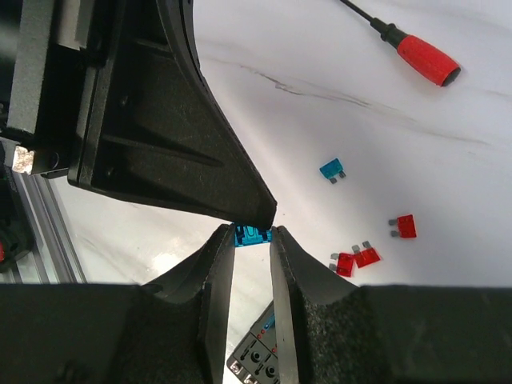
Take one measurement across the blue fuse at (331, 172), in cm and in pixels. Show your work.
Physical size ≈ 1.8 cm
Endpoints: (325, 177), (342, 166)
Size in the image = √((342 - 325)² + (177 - 166)²) = 20 px
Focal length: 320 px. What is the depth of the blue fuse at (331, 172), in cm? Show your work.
Depth = focal length × physical size / size in the image = 320 × 1.8 / 20 = 28.8 cm
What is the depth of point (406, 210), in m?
0.262
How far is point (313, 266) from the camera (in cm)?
9.3
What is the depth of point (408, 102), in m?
0.285
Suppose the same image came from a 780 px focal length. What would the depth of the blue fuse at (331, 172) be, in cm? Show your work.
Depth = focal length × physical size / size in the image = 780 × 1.8 / 20 = 70.2 cm
